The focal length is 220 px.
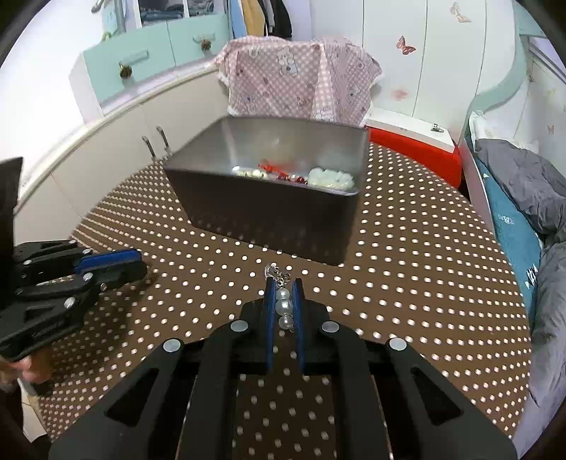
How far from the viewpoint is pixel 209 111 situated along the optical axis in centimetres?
81.3

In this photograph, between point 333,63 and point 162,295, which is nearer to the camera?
point 162,295

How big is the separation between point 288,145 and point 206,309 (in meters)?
0.16

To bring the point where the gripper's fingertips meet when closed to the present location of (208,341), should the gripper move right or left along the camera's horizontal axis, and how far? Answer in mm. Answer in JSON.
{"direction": "left", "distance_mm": 27}

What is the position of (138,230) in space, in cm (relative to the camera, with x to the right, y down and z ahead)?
(-15.3, 0.0, 19.6)

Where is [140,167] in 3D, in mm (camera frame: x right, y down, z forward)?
(-502, -227, 638)

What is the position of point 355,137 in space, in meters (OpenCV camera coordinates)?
(0.061, -0.078, 0.164)

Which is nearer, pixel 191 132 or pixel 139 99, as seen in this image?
pixel 139 99

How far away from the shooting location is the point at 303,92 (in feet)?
2.37

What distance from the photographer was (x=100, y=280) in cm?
10.5

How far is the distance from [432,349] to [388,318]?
0.138 feet

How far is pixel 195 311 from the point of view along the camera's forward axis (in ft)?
0.46

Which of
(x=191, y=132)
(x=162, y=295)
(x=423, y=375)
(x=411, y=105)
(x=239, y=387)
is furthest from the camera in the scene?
(x=411, y=105)

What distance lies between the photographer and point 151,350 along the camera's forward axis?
0.388 ft

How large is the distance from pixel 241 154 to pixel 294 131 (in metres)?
0.07

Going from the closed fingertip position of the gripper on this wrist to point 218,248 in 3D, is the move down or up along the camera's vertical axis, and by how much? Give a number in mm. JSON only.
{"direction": "up", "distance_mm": 22}

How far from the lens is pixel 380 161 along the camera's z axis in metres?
0.23

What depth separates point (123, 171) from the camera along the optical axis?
0.58 metres

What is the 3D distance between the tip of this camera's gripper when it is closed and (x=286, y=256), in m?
0.04

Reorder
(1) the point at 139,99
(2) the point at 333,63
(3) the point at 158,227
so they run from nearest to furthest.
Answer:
(3) the point at 158,227
(1) the point at 139,99
(2) the point at 333,63

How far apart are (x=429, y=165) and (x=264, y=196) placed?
1265 millimetres

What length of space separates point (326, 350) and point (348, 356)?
0.01m

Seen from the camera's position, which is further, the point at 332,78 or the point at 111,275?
the point at 332,78

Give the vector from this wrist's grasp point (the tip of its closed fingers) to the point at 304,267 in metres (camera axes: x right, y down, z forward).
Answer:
(0.015, -0.010, 0.028)

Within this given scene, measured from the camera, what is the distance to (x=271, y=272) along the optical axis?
0.511ft

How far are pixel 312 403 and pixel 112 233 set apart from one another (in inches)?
10.04

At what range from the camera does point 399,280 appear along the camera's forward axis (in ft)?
0.46
